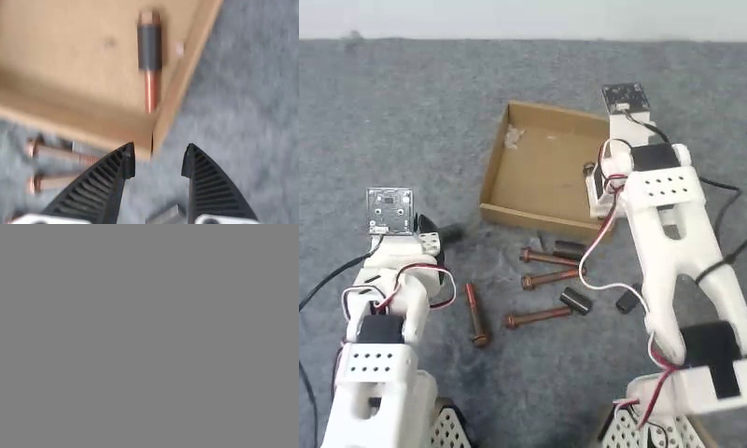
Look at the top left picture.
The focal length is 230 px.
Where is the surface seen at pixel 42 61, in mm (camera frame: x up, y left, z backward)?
(43, 92, -192)

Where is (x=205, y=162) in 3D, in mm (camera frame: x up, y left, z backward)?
(-24, -27, -109)

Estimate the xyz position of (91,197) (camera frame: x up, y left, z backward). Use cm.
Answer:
(-3.3, 2.3, -8.9)

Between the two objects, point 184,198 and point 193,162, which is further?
point 184,198

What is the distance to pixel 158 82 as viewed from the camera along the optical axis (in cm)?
19.2

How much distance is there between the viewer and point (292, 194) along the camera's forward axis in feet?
0.669

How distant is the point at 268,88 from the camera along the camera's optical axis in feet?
0.621

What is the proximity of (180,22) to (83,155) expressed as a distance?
0.141 metres

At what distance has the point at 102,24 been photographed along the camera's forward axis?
0.594 feet

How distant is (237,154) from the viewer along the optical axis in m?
0.201

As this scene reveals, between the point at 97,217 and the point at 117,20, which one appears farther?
the point at 117,20

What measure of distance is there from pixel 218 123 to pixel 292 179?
0.082 m

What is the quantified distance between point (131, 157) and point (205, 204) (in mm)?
45

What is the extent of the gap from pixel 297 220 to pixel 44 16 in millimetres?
284

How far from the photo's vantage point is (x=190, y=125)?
0.198m

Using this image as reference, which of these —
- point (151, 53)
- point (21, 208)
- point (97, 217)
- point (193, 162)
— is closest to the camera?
point (97, 217)

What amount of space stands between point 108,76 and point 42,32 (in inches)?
2.55

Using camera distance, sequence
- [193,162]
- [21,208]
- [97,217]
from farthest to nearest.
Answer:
[21,208]
[193,162]
[97,217]

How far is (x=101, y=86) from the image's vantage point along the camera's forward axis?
0.193 m

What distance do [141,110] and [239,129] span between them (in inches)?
3.41

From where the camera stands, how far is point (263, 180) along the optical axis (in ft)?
0.666

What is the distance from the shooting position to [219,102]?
194mm

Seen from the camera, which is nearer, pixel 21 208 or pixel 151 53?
pixel 151 53
